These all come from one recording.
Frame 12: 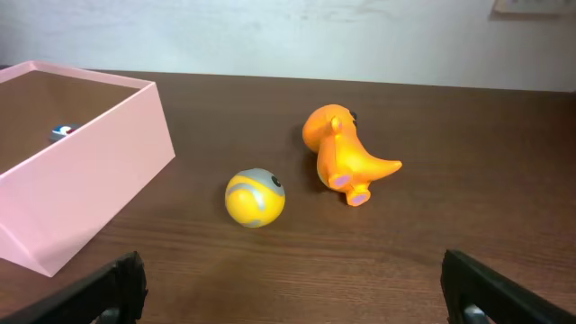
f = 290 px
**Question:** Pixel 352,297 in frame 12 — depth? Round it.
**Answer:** 0.24 metres

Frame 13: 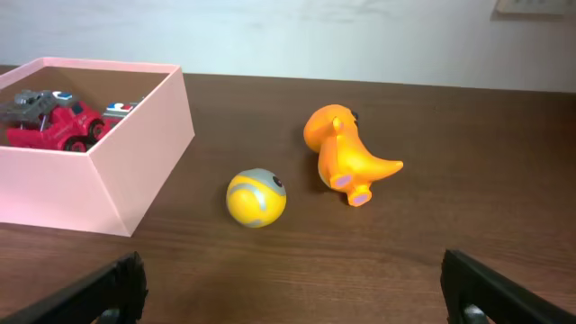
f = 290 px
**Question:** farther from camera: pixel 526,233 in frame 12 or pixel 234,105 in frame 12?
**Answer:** Pixel 234,105 in frame 12

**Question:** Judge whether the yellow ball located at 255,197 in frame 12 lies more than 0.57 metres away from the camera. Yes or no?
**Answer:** No

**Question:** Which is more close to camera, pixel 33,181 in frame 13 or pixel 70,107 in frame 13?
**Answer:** Pixel 33,181 in frame 13

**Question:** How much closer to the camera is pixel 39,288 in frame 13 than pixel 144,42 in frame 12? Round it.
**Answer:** 0.33 metres

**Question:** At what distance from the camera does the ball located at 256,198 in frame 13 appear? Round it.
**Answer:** 0.28 metres

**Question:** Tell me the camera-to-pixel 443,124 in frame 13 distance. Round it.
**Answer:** 0.47 metres

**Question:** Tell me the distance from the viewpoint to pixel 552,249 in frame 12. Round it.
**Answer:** 0.28 metres

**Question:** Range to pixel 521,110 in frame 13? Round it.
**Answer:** 0.51 metres

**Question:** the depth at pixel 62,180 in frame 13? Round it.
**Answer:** 0.24 metres

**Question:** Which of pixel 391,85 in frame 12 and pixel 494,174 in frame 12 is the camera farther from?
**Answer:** Pixel 391,85 in frame 12

